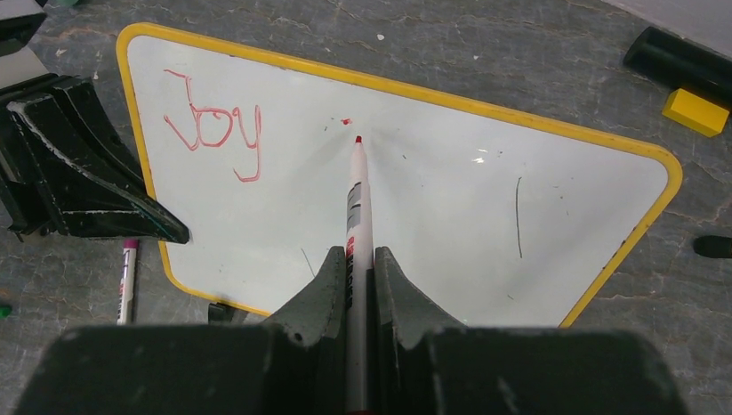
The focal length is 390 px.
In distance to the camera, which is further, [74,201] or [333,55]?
[333,55]

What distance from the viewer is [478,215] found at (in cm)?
22.1

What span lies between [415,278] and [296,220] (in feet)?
0.292

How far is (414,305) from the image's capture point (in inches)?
3.52

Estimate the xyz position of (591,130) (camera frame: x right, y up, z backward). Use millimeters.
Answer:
(109, 37, -185)

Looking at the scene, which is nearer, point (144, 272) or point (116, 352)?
point (116, 352)

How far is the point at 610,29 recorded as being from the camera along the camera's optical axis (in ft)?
1.283

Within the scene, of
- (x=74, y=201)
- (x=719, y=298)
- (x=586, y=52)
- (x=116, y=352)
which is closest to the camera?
(x=116, y=352)

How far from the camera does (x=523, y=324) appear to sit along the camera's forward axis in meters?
0.263

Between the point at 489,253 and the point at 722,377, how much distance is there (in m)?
0.275

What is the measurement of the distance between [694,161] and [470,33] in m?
0.249

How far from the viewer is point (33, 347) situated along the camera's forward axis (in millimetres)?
332

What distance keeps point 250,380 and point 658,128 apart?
456 mm

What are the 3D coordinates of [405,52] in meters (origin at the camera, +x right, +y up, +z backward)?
(0.039, 0.155, -0.386)

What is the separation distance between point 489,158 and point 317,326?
15.3 centimetres

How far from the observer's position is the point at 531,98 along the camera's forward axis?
0.376m

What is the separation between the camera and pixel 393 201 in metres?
0.228

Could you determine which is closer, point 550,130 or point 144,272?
point 550,130

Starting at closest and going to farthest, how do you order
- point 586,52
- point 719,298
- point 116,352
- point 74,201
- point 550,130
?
point 116,352, point 550,130, point 74,201, point 719,298, point 586,52

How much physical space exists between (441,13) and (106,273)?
40.9 cm

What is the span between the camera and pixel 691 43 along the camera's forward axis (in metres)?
0.390

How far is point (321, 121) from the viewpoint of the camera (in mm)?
208

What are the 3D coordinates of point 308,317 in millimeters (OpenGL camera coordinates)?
(-12, -23, -81)
